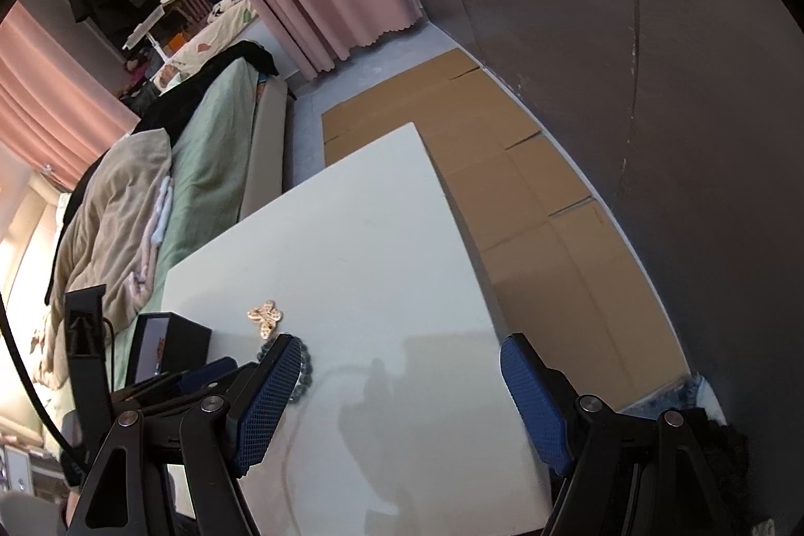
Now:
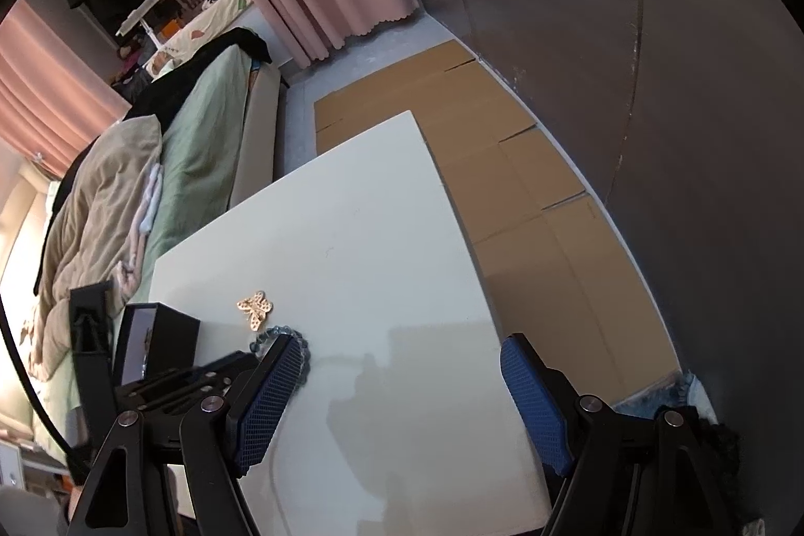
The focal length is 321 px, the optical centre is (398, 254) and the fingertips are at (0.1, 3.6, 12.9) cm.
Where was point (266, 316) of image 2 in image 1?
[276, 325]
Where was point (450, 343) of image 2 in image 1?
[456, 350]
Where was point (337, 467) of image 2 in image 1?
[346, 471]
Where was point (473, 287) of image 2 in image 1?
[478, 295]
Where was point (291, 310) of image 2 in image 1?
[301, 319]
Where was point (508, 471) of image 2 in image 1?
[512, 474]
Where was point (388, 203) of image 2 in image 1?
[394, 214]
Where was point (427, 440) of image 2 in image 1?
[434, 444]
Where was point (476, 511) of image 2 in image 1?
[481, 512]
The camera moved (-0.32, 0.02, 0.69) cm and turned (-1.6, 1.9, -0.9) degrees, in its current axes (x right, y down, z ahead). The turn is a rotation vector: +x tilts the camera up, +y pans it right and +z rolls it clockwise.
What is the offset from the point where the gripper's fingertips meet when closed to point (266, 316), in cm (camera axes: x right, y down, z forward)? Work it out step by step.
Same point in image 1: (276, 325)
Lens distortion: small
With the camera's turn undone = (276, 325) rotated by (1.6, -1.9, 0.9) degrees = (263, 315)
Parallax in x = 263 - 266 = -3 px, too small to triangulate
Depth ≈ 26.7 cm
Right of the camera ≈ -11.8 cm
Down from the camera ≈ 5.5 cm
Offset = (right, down, depth) - fingertips = (-11.8, 5.5, 26.7) - (0.1, 3.6, 12.9) = (-11.9, 1.9, 13.8) cm
Would the fingertips close on that exact spot? no
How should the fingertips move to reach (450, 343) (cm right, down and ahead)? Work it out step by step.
Same point in image 1: (456, 350)
Lens distortion: small
With the camera's turn undone = (456, 350) rotated by (1.6, -1.9, 0.9) degrees = (443, 341)
Parallax in x = 443 - 450 = -7 px, too small to triangulate
Depth ≈ 19.5 cm
Right of the camera ≈ 3.3 cm
Down from the camera ≈ 5.6 cm
Offset = (right, down, depth) - fingertips = (3.3, 5.6, 19.5) - (0.1, 3.6, 12.9) = (3.2, 2.0, 6.6) cm
Would the fingertips close on that exact spot? no
